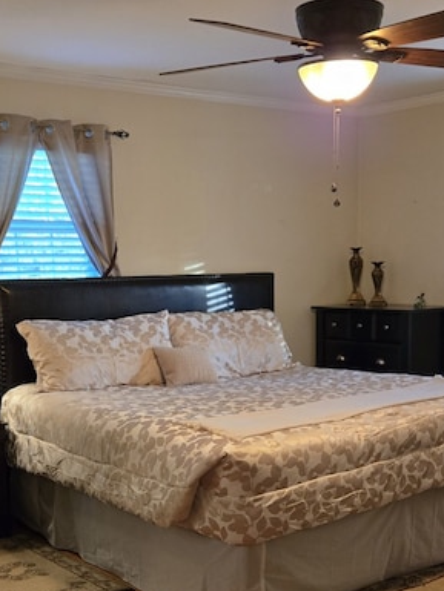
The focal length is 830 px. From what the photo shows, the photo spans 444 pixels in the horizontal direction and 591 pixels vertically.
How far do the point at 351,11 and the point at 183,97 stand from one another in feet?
8.15

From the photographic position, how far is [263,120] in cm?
589

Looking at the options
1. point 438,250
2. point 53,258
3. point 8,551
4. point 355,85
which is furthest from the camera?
point 438,250

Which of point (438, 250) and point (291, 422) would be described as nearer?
point (291, 422)

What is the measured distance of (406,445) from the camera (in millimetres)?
3470

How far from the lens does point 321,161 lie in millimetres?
6215

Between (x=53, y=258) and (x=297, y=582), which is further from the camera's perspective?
(x=53, y=258)

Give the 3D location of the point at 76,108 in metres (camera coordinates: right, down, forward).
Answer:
(-0.86, -1.08, 5.04)

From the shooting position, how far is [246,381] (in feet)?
15.1

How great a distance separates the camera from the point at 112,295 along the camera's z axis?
16.4 ft

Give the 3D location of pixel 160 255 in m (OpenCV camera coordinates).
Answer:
(-0.39, -0.24, 5.36)

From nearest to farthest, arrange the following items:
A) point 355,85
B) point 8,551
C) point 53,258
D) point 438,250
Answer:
point 355,85
point 8,551
point 53,258
point 438,250

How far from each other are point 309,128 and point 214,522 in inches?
150

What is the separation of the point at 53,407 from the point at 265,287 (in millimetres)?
2163

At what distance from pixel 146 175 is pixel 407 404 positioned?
2.40 metres

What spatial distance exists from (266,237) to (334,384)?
5.90 feet

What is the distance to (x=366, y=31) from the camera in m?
3.15

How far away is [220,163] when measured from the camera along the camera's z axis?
5.67 metres

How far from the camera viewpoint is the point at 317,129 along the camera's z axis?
243 inches

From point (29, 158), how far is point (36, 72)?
0.49m

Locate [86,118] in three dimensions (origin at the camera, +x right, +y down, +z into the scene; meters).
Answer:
(-0.80, -1.03, 5.08)

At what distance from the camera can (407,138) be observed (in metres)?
6.02

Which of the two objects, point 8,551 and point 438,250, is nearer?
point 8,551
